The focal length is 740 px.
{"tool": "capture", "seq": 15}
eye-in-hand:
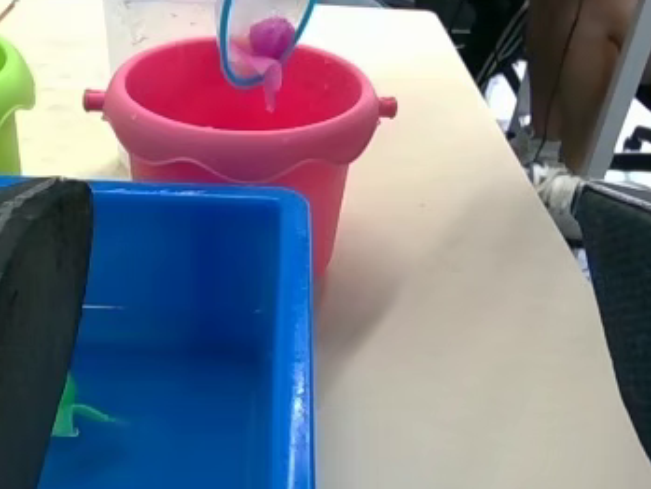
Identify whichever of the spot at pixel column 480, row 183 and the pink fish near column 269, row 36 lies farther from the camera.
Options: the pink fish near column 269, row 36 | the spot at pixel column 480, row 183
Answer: the spot at pixel column 480, row 183
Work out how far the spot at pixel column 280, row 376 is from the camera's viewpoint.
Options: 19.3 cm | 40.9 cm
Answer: 19.3 cm
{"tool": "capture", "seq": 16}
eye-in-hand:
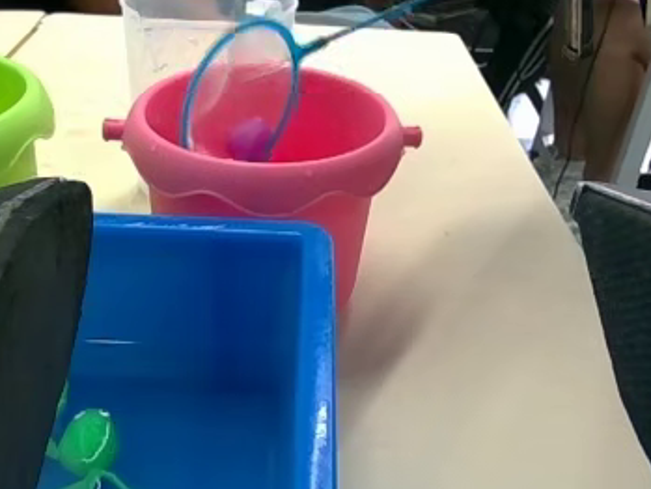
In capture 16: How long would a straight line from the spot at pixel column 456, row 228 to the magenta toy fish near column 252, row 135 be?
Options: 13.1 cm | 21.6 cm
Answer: 13.1 cm
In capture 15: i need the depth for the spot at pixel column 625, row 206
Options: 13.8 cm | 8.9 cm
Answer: 8.9 cm
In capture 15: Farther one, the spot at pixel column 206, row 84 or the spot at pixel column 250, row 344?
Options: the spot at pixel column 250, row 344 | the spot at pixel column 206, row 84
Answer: the spot at pixel column 206, row 84
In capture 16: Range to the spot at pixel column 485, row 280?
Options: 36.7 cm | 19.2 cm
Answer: 36.7 cm
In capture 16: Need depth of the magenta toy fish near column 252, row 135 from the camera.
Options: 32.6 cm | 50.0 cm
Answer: 32.6 cm
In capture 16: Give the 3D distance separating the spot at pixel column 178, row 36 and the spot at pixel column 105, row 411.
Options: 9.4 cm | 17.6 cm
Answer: 17.6 cm
